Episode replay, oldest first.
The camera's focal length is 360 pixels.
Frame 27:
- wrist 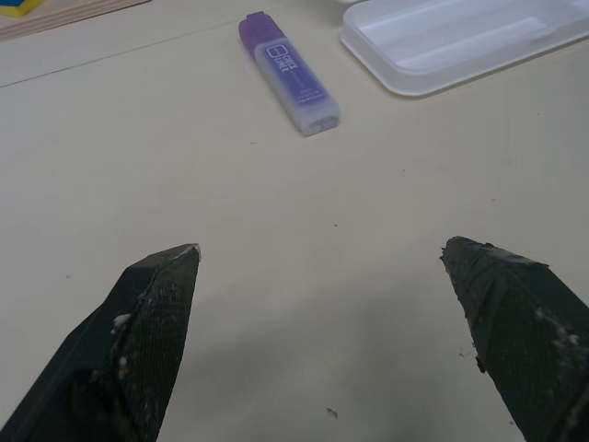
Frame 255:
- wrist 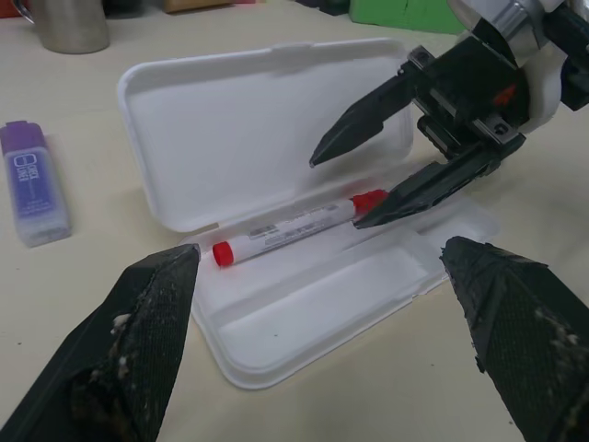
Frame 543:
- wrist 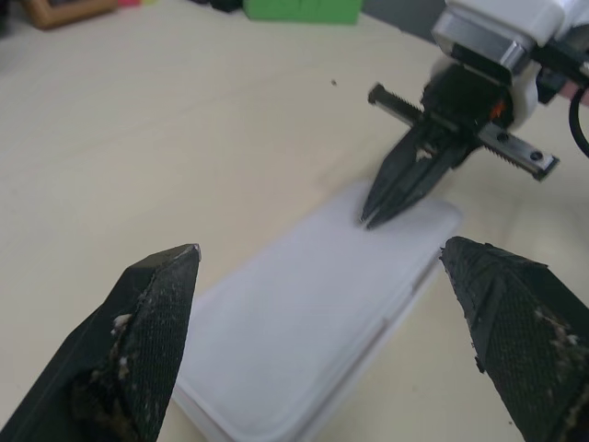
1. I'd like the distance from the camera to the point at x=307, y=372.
Approx. 19.3 centimeters
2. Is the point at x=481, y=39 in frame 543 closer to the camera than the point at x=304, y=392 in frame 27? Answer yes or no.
No
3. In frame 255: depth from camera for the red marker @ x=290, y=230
Approx. 22.3 centimeters
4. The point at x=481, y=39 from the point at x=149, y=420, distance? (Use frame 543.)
Approx. 19.8 centimeters
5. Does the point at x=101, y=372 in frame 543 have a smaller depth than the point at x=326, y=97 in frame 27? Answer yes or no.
Yes
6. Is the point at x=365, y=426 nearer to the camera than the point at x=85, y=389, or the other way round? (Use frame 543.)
The point at x=85, y=389
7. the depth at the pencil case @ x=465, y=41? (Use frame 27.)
Approx. 24.3 centimeters
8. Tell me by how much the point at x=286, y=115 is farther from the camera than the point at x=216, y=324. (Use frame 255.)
Approx. 4.1 centimeters
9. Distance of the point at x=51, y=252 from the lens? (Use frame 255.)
Approx. 20.1 centimeters
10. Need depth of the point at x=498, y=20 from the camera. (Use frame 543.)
Approx. 16.4 centimeters
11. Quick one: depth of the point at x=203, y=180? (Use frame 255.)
Approx. 20.3 centimeters
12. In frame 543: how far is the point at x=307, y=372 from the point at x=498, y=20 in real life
Approx. 19.3 centimeters
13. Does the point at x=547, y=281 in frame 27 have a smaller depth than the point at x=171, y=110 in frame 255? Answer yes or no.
Yes
